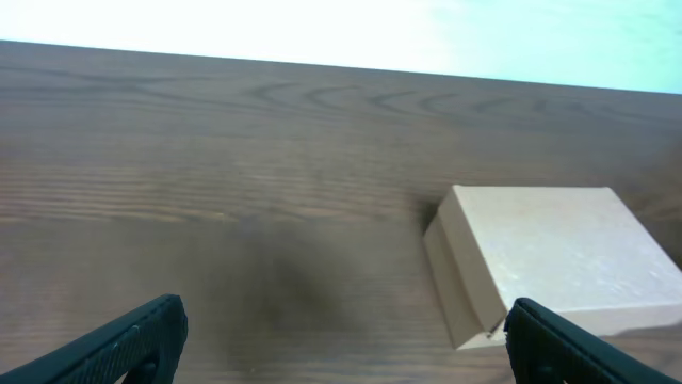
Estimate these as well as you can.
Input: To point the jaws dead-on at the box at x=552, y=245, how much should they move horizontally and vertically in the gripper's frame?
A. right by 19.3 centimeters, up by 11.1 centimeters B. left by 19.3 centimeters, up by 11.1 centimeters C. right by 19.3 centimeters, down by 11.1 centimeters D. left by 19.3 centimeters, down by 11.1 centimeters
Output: C. right by 19.3 centimeters, down by 11.1 centimeters
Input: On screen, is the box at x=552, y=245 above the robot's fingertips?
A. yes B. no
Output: A. yes
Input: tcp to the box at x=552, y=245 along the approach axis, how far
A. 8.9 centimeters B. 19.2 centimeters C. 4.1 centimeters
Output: B. 19.2 centimeters
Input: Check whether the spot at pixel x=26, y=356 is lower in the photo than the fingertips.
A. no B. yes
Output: B. yes
